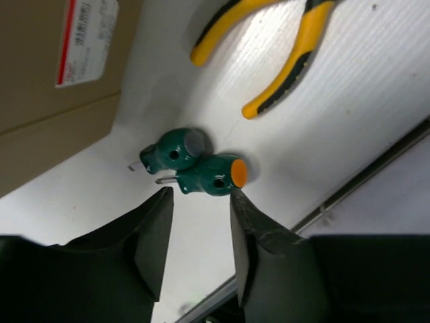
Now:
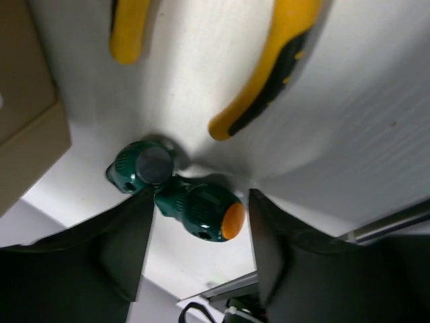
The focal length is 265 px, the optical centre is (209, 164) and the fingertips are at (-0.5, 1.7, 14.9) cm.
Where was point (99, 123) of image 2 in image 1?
[142, 119]
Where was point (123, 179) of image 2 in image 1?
[170, 149]
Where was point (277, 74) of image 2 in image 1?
[293, 72]
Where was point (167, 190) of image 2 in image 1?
[192, 166]
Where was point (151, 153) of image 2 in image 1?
[191, 133]
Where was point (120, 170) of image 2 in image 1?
[168, 142]
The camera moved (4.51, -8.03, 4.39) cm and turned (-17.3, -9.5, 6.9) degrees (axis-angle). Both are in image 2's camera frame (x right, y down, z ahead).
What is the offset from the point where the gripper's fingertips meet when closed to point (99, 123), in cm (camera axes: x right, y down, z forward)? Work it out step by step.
Same point in image 1: (142, 119)
Lens distortion: small
Without the rotation = (142, 119) rotated by (17.3, 9.5, -6.9) degrees = (173, 39)
Disparity in y = 39 - 123 = -84 px
Pixels from centre = 39 - 164 = -125 px
Depth = (focal length * move down - pixels from centre * move ahead) / disparity = (265 * (-8.03) - (-125) * 4.39) / (-84) = (-2127.95 - (-548.75)) / (-84) = -1579.2 / (-84) = 18.8 cm
Right of the camera = (x - centre x) * depth / focal length = (99 - 209) * 18.8 / 265 = -7.8 cm
Down from the camera = (y - centre y) * depth / focal length = (123 - 164) * 18.8 / 265 = -2.9 cm
Offset = (right, down, depth) - fingertips = (-7.8, -2.9, 18.8) - (-0.5, 1.7, 14.9) = (-7.3, -4.6, 3.9) cm
Between the fingers? no
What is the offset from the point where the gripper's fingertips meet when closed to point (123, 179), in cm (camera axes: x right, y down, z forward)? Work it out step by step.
Same point in image 1: (170, 149)
Lens distortion: small
Without the rotation = (170, 149) rotated by (17.3, 9.5, -6.9) degrees = (207, 68)
Disparity in y = 68 - 179 = -111 px
Pixels from centre = 68 - 164 = -96 px
Depth = (focal length * move down - pixels from centre * move ahead) / disparity = (265 * (-8.03) - (-96) * 4.39) / (-111) = (-2127.95 - (-421.44)) / (-111) = -1706.51 / (-111) = 15.4 cm
Right of the camera = (x - centre x) * depth / focal length = (123 - 209) * 15.4 / 265 = -5.0 cm
Down from the camera = (y - centre y) * depth / focal length = (179 - 164) * 15.4 / 265 = 0.9 cm
Offset = (right, down, depth) - fingertips = (-5.0, 0.9, 15.4) - (-0.5, 1.7, 14.9) = (-4.5, -0.8, 0.5) cm
Between the fingers? maybe
